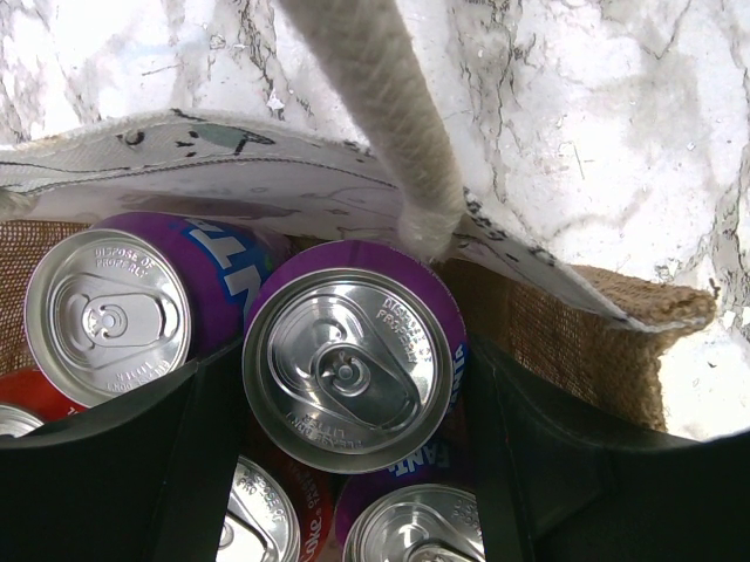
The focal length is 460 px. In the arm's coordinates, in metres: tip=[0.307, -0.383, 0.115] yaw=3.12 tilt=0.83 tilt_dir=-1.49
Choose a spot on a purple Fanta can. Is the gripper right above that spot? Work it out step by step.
Purple Fanta can: pixel (346, 369)
Where the gripper would land: (357, 344)
Error right in the image: about 0.003 m
Error up in the image: about 0.000 m
Image right, in the arm's axes = (cos(yaw), sin(yaw)) = (cos(3.12), sin(3.12)) = (-1.000, 0.022)
Image up, in the arm's axes = (-sin(yaw), cos(yaw)) = (-0.022, -1.000)
Move = error right * image right + error up * image up = 0.003 * (-1.000, 0.022) + 0.000 * (-0.022, -1.000) = (-0.003, 0.000) m
Goal = tip + move = (0.307, -0.383) + (-0.003, 0.000) = (0.304, -0.383) m
Distance to move = sqrt((-0.003)^2 + 0.000^2) = 0.003 m
Lined up (within 0.02 m)? 0.003 < 0.02, so yes
